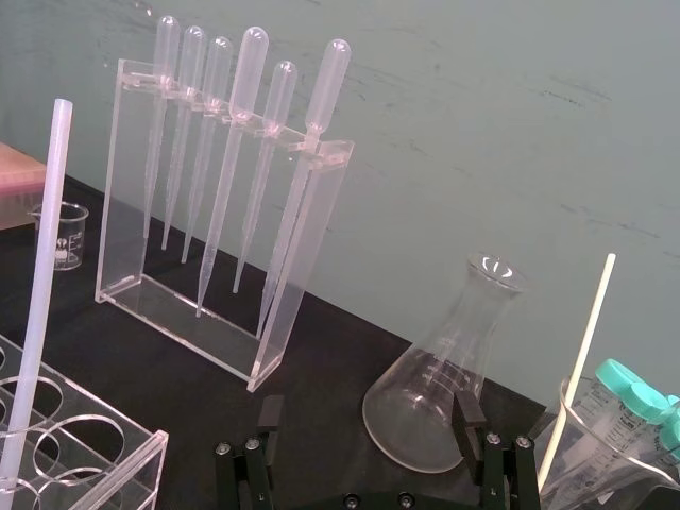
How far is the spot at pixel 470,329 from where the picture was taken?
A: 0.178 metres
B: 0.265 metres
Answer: B
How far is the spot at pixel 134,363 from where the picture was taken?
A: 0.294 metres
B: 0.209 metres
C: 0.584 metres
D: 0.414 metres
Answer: A
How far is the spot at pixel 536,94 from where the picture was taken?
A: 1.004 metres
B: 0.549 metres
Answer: B
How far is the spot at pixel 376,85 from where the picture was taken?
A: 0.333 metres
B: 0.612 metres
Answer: B
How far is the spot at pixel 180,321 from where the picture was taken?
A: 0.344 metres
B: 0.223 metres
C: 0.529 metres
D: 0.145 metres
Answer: A
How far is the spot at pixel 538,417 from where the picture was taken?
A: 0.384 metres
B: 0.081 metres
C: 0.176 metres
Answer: A
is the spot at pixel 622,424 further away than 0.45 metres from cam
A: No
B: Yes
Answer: A
